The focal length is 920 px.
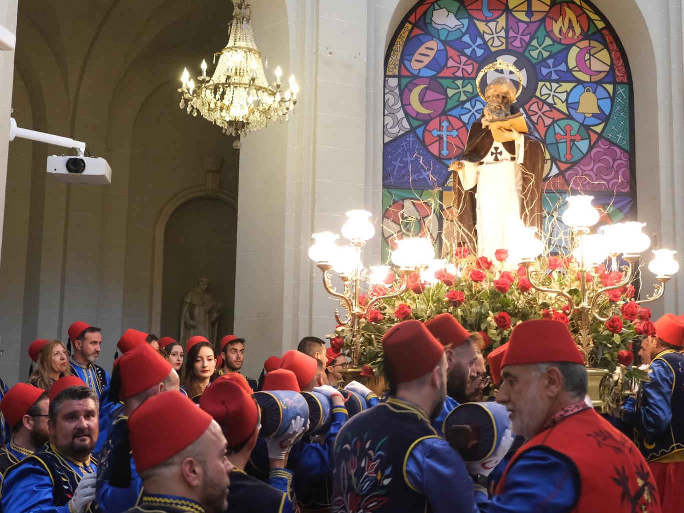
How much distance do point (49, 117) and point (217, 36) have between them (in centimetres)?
331

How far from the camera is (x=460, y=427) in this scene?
9.68ft

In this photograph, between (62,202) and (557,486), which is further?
(62,202)

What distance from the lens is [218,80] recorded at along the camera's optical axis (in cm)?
980

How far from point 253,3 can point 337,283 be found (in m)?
3.87

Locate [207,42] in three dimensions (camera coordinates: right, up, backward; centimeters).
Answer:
(-244, 389, -1675)

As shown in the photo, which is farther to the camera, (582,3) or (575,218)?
(582,3)

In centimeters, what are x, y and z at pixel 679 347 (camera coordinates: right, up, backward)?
(232, -63, -629)

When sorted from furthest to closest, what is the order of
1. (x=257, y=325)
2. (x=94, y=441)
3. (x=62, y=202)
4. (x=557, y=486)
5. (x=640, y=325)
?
1. (x=62, y=202)
2. (x=257, y=325)
3. (x=640, y=325)
4. (x=94, y=441)
5. (x=557, y=486)

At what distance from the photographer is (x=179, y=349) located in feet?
25.4

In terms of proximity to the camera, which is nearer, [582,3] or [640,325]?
[640,325]

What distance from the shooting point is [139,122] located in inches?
676

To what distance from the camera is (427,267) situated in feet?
22.0

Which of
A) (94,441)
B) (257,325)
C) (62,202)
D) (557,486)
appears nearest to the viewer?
(557,486)

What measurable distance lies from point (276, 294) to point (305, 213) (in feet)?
3.38

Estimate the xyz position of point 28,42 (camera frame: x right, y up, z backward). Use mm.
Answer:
(-5190, 3553, -15381)

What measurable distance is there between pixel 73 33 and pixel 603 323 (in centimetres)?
1206

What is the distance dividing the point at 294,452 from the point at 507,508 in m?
2.00

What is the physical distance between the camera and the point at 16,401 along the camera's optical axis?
4.31 metres

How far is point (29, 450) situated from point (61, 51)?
12672 mm

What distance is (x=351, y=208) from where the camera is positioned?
36.4 ft

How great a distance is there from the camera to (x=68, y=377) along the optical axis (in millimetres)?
4234

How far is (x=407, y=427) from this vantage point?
2.96m
